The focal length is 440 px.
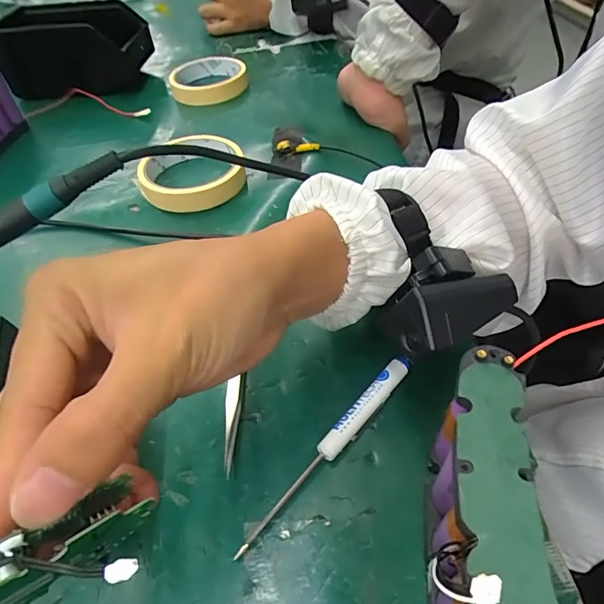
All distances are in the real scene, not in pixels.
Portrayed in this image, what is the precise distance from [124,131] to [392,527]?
1.491ft

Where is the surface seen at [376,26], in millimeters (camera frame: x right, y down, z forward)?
(65, -241, 381)

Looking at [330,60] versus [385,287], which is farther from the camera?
[330,60]

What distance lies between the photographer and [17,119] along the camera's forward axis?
18.74 inches

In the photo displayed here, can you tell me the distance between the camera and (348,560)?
19.9 cm

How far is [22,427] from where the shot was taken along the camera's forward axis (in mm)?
124

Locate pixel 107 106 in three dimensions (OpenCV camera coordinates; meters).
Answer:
(-0.227, -0.229, 0.510)

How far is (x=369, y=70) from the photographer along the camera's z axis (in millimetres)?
397

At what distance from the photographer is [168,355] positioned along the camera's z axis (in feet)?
0.434

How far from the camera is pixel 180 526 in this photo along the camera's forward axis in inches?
8.37

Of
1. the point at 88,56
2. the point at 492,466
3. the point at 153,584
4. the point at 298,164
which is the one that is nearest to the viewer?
the point at 492,466

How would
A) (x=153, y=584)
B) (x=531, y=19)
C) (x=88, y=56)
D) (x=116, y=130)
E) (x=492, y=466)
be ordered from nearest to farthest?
(x=492, y=466)
(x=153, y=584)
(x=116, y=130)
(x=88, y=56)
(x=531, y=19)

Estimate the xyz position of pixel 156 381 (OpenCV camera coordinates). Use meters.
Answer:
(-0.042, 0.023, 0.127)

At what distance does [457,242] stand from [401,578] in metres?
0.162

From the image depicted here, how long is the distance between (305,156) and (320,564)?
320 mm

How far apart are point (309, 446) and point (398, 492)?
1.97 inches

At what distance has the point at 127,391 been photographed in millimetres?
121

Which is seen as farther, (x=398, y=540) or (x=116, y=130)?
(x=116, y=130)

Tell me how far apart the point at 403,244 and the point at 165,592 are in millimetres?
196

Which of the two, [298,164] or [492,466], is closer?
[492,466]

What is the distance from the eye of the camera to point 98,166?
7.96 inches

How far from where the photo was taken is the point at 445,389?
0.800 feet

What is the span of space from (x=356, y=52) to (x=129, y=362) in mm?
385
